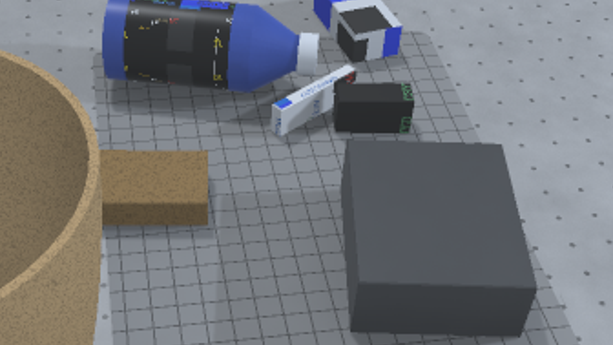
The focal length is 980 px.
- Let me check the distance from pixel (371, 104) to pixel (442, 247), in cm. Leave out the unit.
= 15.7
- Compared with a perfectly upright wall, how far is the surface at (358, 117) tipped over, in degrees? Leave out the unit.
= 0
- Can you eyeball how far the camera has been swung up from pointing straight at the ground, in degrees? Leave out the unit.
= 49
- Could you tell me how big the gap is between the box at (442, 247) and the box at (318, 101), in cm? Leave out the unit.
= 6.6
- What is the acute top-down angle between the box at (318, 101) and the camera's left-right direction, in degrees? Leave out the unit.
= 44
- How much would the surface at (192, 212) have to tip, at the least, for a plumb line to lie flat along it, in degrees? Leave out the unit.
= 1
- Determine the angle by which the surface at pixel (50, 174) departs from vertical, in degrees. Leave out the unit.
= 7
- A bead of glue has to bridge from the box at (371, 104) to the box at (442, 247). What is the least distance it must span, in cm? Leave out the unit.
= 5.9
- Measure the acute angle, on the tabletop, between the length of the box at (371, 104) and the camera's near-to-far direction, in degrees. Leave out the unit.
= 83
